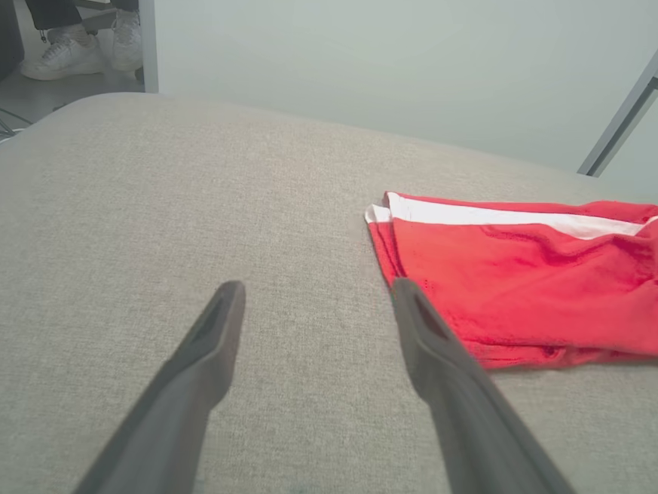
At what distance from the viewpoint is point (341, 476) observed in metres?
0.169

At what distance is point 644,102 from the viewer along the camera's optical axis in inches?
29.70

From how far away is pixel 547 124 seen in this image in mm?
796

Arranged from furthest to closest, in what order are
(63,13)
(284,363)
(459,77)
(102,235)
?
(63,13), (459,77), (102,235), (284,363)

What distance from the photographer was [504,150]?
0.828 meters

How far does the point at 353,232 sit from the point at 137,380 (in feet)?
0.574

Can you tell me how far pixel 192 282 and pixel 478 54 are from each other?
0.727m

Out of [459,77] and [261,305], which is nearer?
[261,305]

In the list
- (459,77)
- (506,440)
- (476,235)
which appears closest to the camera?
(506,440)

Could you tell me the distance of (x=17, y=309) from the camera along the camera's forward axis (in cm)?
19.2

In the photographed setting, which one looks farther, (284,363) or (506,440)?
(284,363)

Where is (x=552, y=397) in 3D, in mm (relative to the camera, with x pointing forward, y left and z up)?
(217, -134, -90)

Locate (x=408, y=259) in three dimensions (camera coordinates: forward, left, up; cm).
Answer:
(26.0, -5.6, -0.9)

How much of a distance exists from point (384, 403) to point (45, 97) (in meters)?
1.705

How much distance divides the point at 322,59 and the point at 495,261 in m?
0.605

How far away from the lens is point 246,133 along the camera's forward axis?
0.395 m

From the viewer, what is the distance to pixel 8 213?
24.5 centimetres

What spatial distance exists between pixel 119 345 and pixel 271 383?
82 millimetres

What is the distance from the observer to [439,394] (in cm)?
7.3

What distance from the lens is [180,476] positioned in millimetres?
59

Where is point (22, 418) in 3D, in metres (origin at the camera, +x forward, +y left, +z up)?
(0.157, 0.139, -0.078)

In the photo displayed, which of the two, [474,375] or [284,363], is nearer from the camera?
[474,375]

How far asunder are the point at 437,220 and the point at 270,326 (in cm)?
16.2
